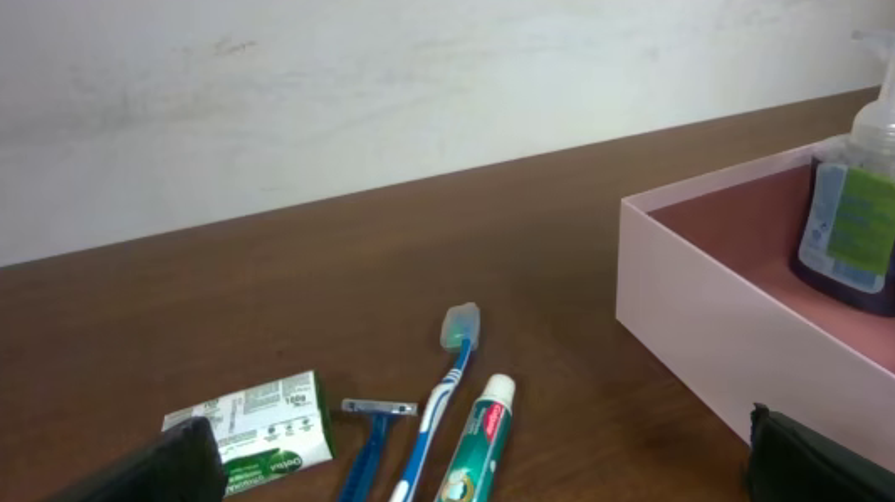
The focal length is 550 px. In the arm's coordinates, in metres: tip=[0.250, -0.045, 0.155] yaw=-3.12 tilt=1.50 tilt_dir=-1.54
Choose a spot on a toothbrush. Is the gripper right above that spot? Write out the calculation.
Toothbrush: pixel (462, 316)
Where the gripper would land: below the image
Gap right in the image ≈ -0.032 m
Gap up in the image ≈ 0.240 m
Image right, in the arm's axes = (cos(yaw), sin(yaw)) = (cos(-3.12), sin(-3.12)) = (-1.000, -0.022)
Image up, in the arm's axes = (-sin(yaw), cos(yaw)) = (0.022, -1.000)
Move = gap right × image right + gap up × image up = -0.032 × (-1.000, -0.022) + 0.240 × (0.022, -1.000) = (0.037, -0.239) m
Goal = tip + move = (0.250, -0.045) + (0.037, -0.239) = (0.287, -0.284) m
Distance to move = √(0.037² + (-0.239)²) = 0.242 m
Lined up (within 0.02 m)? 0.242 ≥ 0.02, so no
